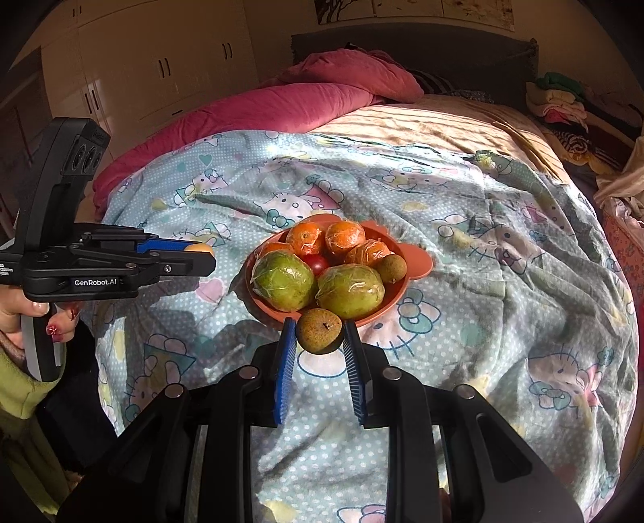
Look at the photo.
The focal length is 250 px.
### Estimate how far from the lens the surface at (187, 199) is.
391 mm

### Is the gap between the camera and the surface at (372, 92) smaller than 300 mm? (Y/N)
N

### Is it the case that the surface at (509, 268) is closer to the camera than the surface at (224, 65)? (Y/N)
Y

